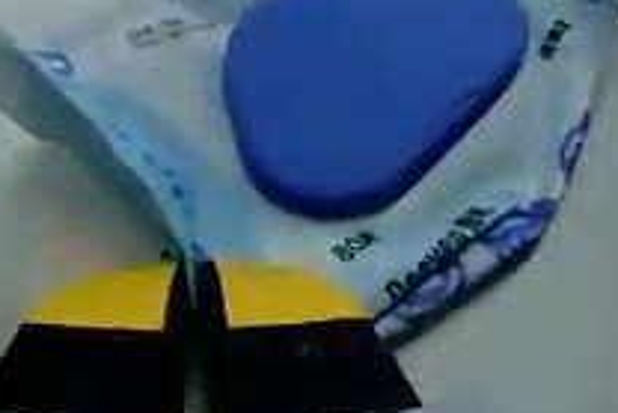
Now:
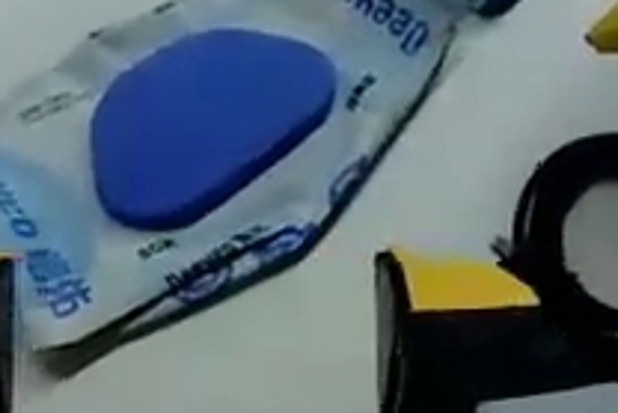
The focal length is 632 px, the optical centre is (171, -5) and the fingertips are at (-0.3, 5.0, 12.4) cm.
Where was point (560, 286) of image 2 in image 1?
out of view
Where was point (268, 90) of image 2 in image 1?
[457, 31]
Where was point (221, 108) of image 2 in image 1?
[405, 52]
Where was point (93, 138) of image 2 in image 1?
[228, 85]
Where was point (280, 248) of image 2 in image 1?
[513, 236]
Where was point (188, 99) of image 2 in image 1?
[359, 38]
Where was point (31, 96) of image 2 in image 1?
[139, 14]
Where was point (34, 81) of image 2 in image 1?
out of view
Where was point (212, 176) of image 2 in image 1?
[413, 144]
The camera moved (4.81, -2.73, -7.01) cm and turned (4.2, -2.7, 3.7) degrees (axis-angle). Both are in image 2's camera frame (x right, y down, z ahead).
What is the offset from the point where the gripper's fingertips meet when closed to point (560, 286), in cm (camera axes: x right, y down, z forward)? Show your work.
Same point in image 1: out of view, so can't triangulate
Estimated depth ≈ 16.2 cm
Right of the camera ≈ 12.8 cm
Down from the camera ≈ 9.5 cm
From the fingertips = (right, down, depth) − fingertips = (12.8, 9.5, 16.2) − (-0.3, 5.0, 12.4) = (13.1, 4.5, 3.8) cm
Would the fingertips close on that exact spot? no
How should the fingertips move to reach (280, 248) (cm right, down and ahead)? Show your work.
Same point in image 1: (513, 236)
Lens distortion: too large to triangulate
Estimated depth ≈ 20.2 cm
Right of the camera ≈ 3.8 cm
Down from the camera ≈ 8.6 cm
From the fingertips = (right, down, depth) − fingertips = (3.8, 8.6, 20.2) − (-0.3, 5.0, 12.4) = (4.1, 3.6, 7.8) cm
Would the fingertips close on that exact spot? no
